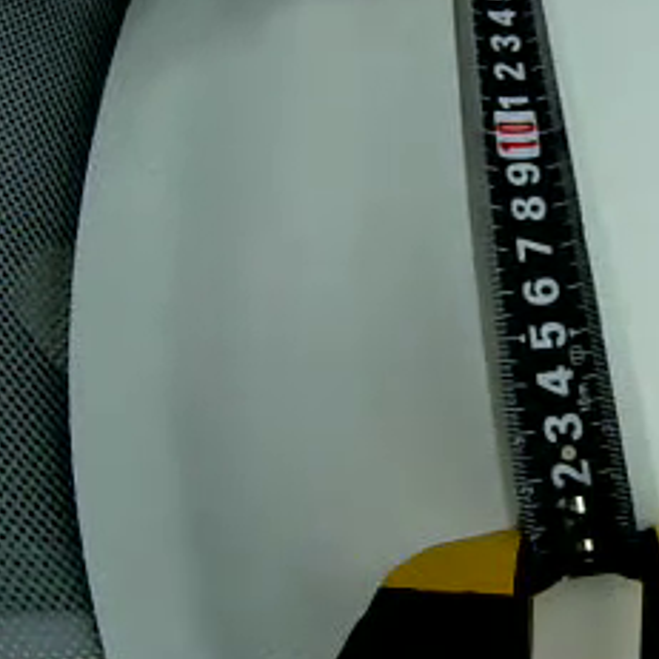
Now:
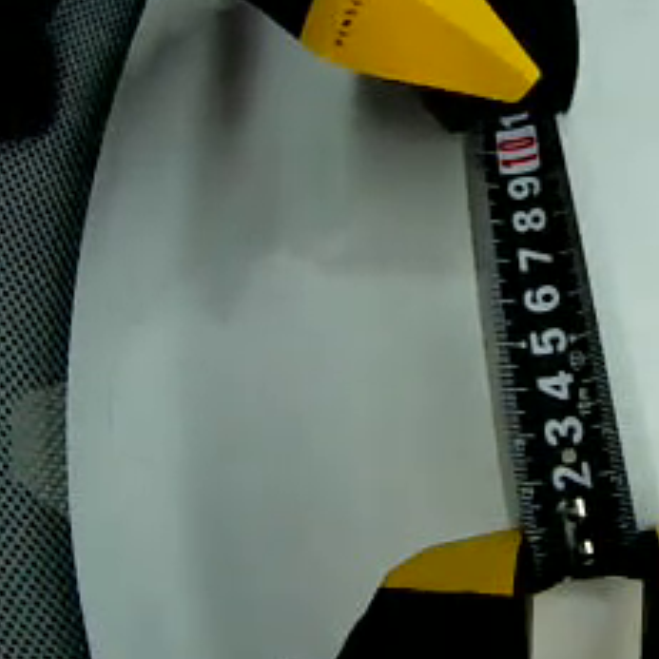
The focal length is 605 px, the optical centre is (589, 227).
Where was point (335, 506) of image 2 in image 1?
[327, 173]
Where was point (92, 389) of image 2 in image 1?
[114, 144]
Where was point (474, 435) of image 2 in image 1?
[454, 96]
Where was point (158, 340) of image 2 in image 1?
[184, 87]
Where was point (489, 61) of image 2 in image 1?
out of view
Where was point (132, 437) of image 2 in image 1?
[147, 169]
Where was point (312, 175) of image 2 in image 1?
out of view
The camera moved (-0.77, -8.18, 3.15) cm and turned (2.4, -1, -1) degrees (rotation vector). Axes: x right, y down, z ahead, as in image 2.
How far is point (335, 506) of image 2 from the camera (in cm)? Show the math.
In image 1: (327, 173)
Lens distortion: too large to triangulate
Depth ≈ 13.4 cm
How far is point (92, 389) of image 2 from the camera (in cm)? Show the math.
In image 1: (114, 144)
Lens distortion: too large to triangulate
Depth ≈ 14.8 cm
